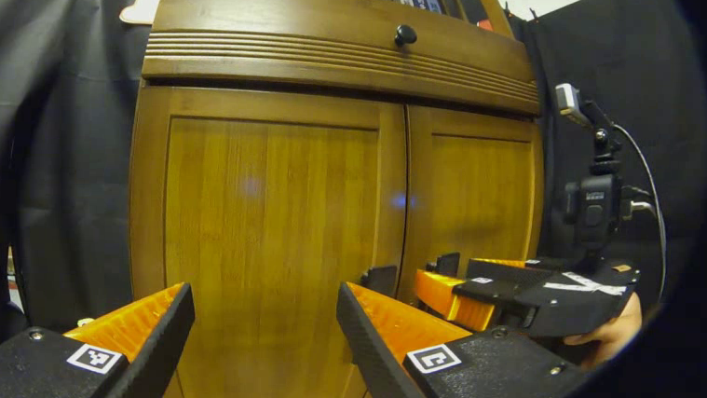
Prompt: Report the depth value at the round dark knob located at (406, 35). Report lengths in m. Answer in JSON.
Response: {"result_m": 0.269}

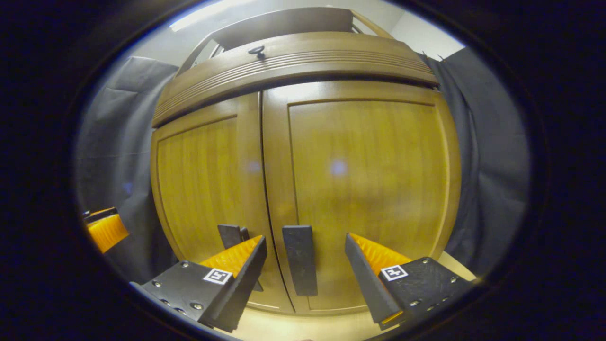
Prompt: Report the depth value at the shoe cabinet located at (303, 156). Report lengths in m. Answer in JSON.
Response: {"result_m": 0.169}

